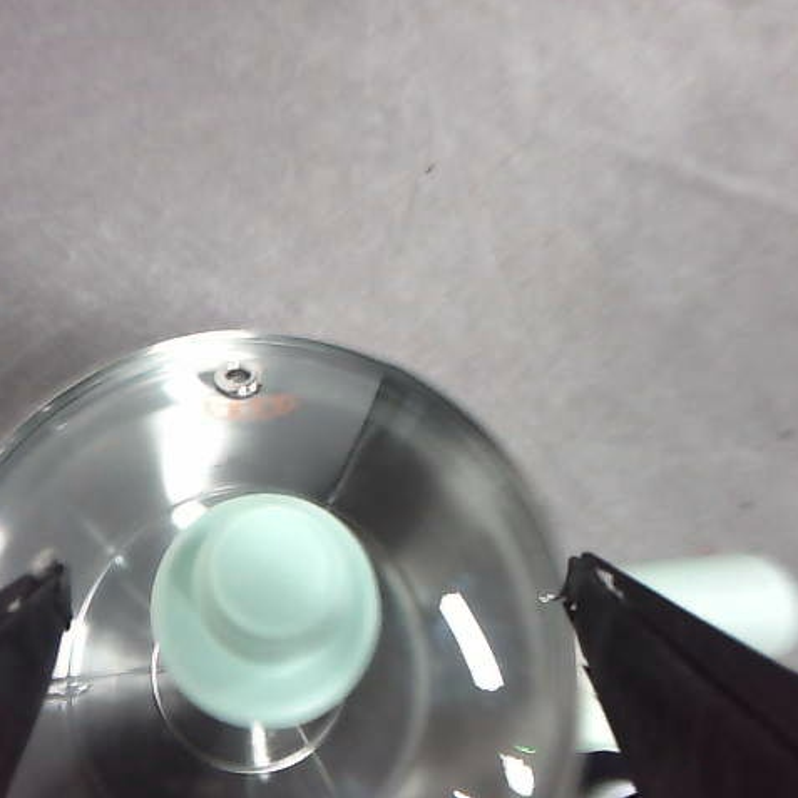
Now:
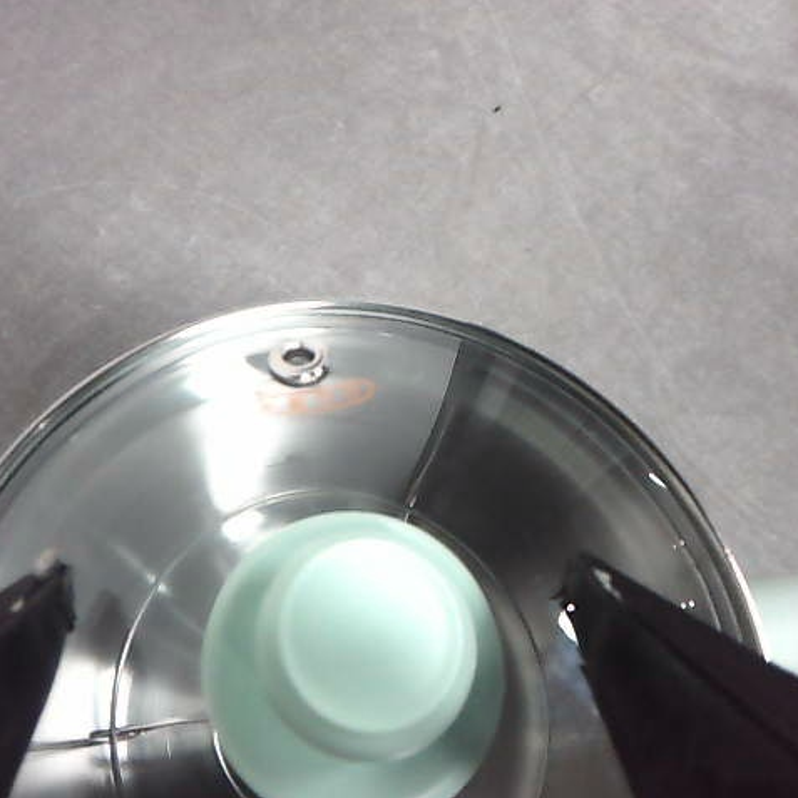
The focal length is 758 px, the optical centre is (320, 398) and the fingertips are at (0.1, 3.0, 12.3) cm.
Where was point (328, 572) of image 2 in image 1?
[247, 528]
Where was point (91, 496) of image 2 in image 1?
[64, 482]
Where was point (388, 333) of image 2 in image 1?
[314, 362]
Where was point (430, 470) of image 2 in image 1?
[350, 477]
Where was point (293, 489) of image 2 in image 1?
[231, 485]
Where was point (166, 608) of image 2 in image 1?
[119, 582]
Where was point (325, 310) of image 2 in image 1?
[261, 340]
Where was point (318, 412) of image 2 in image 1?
[253, 420]
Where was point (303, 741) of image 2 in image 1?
[227, 650]
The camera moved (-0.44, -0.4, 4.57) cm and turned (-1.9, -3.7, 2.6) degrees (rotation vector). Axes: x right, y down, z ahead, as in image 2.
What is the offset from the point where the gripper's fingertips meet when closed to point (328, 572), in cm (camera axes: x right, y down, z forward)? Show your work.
Same point in image 1: (247, 528)
Lens distortion: small
Corrected for the turn = (247, 528) rotated by (1.9, 3.7, -2.6) degrees = (302, 504)
Parallax in y = 504 - 572 = -68 px
Pixels from centre = 504 - 398 = 106 px
Depth = (focal length · move down - pixels from centre · move ahead) / parallax = (758 · (-0.4) - 106 · 4.57) / (-68) = (-303.2 - 484.42) / (-68) = -787.62 / (-68) = 11.6 cm
Right of the camera = (x - centre x) · depth / focal length = (328 - 320) · 11.6 / 758 = 0.1 cm
Down from the camera = (y - centre y) · depth / focal length = (572 - 398) · 11.6 / 758 = 2.7 cm
Offset = (right, down, depth) - fingertips = (0.1, 2.7, 11.6) - (0.1, 3.0, 12.3) = (0.0, -0.3, -0.7) cm
Between the fingers? yes
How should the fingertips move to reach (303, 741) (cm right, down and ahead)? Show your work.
Same point in image 1: (227, 650)
Lens distortion: small
Corrected for the turn = (227, 650) rotated by (1.9, 3.7, -2.6) degrees = (288, 624)
Parallax in y = 624 - 741 = -117 px
Pixels from centre = 624 - 398 = 226 px
Depth = (focal length · move down - pixels from centre · move ahead) / parallax = (758 · (-0.4) - 226 · 4.57) / (-117) = (-303.2 - 1032.82) / (-117) = -1336.02 / (-117) = 11.4 cm
Right of the camera = (x - centre x) · depth / focal length = (303 - 320) · 11.4 / 758 = -0.3 cm
Down from the camera = (y - centre y) · depth / focal length = (741 - 398) · 11.4 / 758 = 5.2 cm
Offset = (right, down, depth) - fingertips = (-0.3, 5.2, 11.4) - (0.1, 3.0, 12.3) = (-0.4, 2.2, -0.9) cm
Between the fingers? maybe
